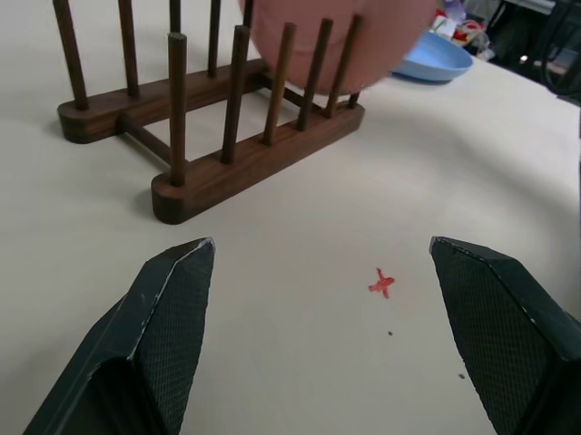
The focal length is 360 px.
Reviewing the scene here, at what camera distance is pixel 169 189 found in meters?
0.18

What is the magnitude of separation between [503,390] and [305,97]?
212mm

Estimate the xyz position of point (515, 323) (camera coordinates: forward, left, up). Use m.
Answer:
(0.066, -0.042, -0.020)

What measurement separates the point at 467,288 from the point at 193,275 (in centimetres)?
6.4

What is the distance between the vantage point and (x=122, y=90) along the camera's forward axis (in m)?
0.25

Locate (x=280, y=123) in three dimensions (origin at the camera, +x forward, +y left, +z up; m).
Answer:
(0.295, 0.009, 0.078)

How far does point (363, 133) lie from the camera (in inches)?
12.38

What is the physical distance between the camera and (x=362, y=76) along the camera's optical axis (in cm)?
26.3

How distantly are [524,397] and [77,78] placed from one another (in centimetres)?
25.2

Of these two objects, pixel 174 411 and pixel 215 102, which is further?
pixel 215 102

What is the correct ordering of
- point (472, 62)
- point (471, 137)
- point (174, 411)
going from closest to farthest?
point (174, 411) < point (471, 137) < point (472, 62)

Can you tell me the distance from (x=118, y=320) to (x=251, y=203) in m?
0.16

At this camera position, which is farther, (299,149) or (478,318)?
(299,149)

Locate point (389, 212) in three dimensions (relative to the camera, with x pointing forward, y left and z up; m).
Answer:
(0.240, -0.066, 0.004)

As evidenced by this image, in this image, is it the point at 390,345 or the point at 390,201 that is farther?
the point at 390,201

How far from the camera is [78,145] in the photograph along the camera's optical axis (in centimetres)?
22.5

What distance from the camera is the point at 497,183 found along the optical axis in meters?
0.30

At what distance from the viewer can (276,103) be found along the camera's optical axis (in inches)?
8.47

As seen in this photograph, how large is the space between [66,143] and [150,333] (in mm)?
212

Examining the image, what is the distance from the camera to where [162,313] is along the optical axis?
0.220 ft

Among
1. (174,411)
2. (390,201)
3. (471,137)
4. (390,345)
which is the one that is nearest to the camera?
(174,411)

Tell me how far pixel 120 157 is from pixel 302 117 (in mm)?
124

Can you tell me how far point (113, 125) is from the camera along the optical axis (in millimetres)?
235
